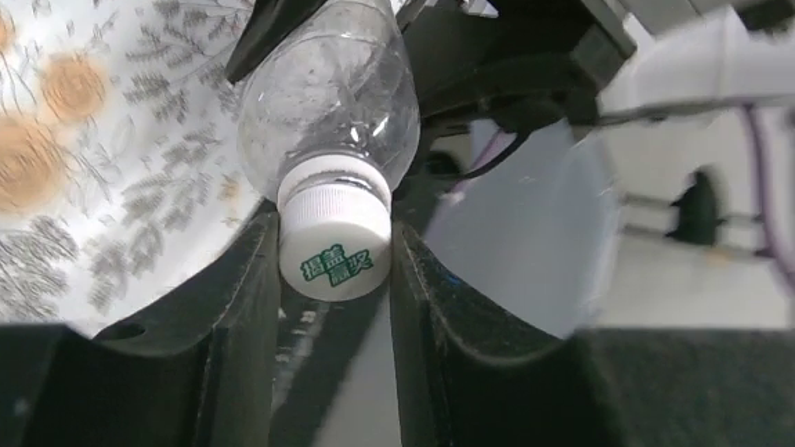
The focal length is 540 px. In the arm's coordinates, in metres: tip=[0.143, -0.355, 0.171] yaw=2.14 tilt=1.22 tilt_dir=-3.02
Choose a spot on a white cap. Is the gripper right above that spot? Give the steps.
White cap: at (335, 231)
Spot straight below the gripper: (91, 234)
Offset right in the image: about -0.015 m, ignoring height (the point only appears right of the landing spot because of the viewpoint)
Offset up in the image: about 0.000 m
Image right, in the arm's axes = (cos(yaw), sin(yaw)) = (cos(2.14), sin(2.14)) = (-0.539, 0.842)
Image up, in the arm's axes = (-sin(yaw), cos(yaw)) = (-0.842, -0.539)
Move = offset right * image right + offset up * image up = -0.015 * (-0.539, 0.842) + 0.000 * (-0.842, -0.539) = (0.008, -0.013) m
Target = tip + move = (0.143, -0.355) + (0.008, -0.013) = (0.151, -0.368) m
Distance to move = sqrt(0.008^2 + (-0.013)^2) = 0.015 m
Lined up (within 0.02 m)? 0.015 < 0.02, so yes
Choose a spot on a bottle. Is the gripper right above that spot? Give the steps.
Bottle: at (329, 114)
Spot straight below the gripper: (91, 234)
Offset right in the image: about 0.002 m
Offset up in the image: about 0.034 m
Image right, in the arm's axes = (cos(yaw), sin(yaw)) = (cos(2.14), sin(2.14)) = (-0.539, 0.842)
Image up, in the arm's axes = (-sin(yaw), cos(yaw)) = (-0.842, -0.539)
Move = offset right * image right + offset up * image up = 0.002 * (-0.539, 0.842) + 0.034 * (-0.842, -0.539) = (-0.030, -0.017) m
Target = tip + move = (0.143, -0.355) + (-0.030, -0.017) = (0.113, -0.372) m
Distance to move = sqrt((-0.030)^2 + (-0.017)^2) = 0.034 m
Lined up (within 0.02 m)? 0.034 >= 0.02, so no
